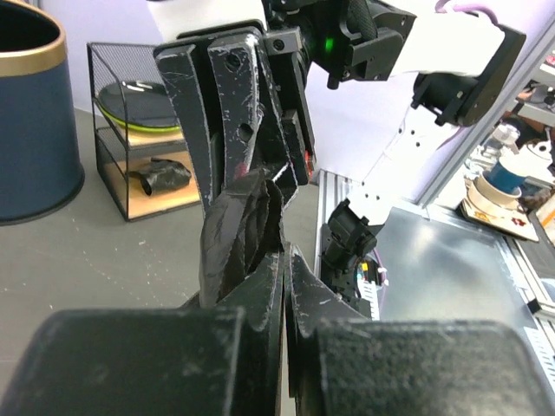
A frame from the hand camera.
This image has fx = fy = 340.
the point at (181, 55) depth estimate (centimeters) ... 16.0
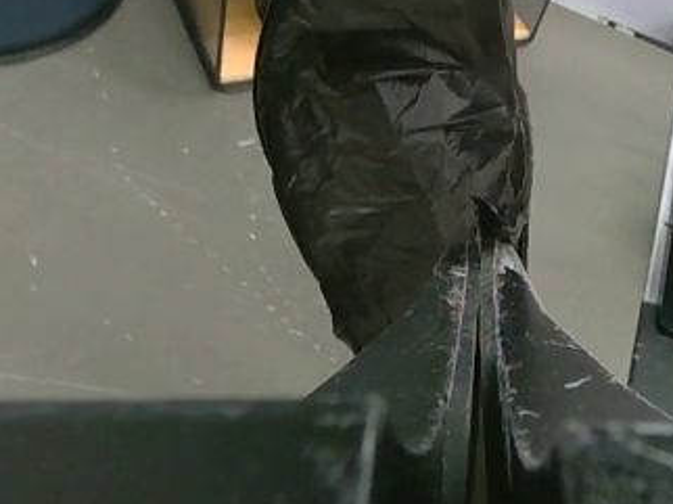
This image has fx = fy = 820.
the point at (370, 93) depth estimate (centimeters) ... 16.9
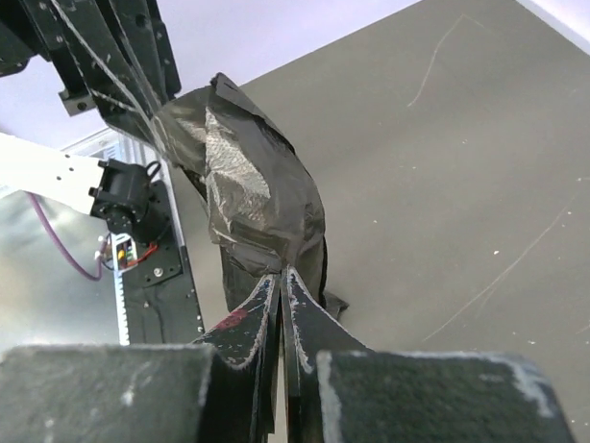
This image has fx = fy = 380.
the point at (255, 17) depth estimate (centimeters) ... 70.9
